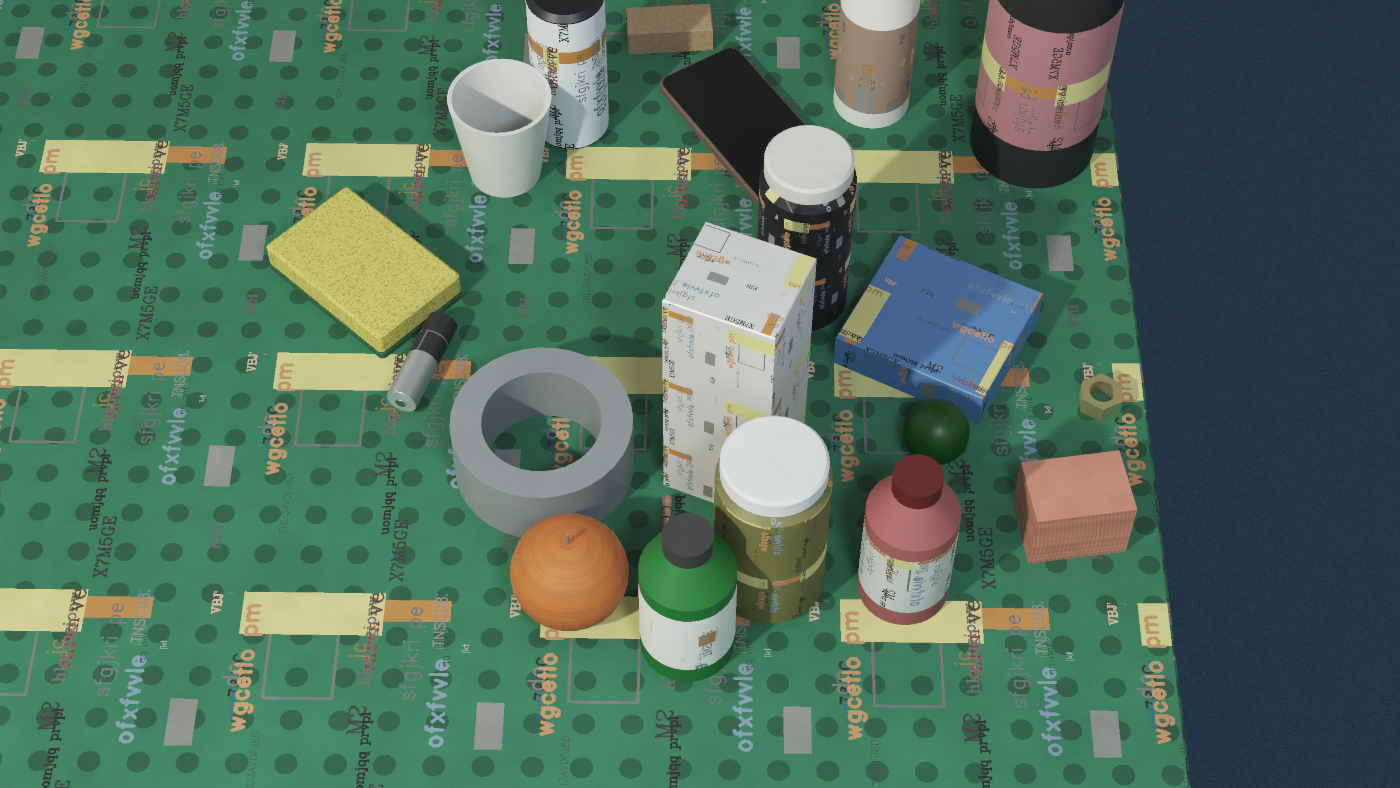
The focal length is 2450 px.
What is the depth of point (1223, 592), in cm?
243.0
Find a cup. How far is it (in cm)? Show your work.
Location: (501, 110)
Edge pixels: (486, 60), (529, 189)
Size in the image = sqrt((529 - 486)**2 + (189 - 60)**2) = 136 px
Real size ~ 9.3 cm
Distance = focal length * real size / size in the image = 2450 * 9.3 / 136 = 167.5 cm
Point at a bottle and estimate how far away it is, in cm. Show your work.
Location: (908, 543)
Edge pixels: (863, 532), (955, 547)
Size in the image = sqrt((955 - 863)**2 + (547 - 532)**2) = 93 px
Real size ~ 5.5 cm
Distance = focal length * real size / size in the image = 2450 * 5.5 / 93 = 144.9 cm
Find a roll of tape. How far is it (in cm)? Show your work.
Location: (534, 395)
Edge pixels: (453, 452), (632, 428)
Size in the image = sqrt((632 - 453)**2 + (452 - 428)**2) = 181 px
Real size ~ 11.3 cm
Distance = focal length * real size / size in the image = 2450 * 11.3 / 181 = 153.0 cm
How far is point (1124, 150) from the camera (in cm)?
276.7
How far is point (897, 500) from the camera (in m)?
1.434
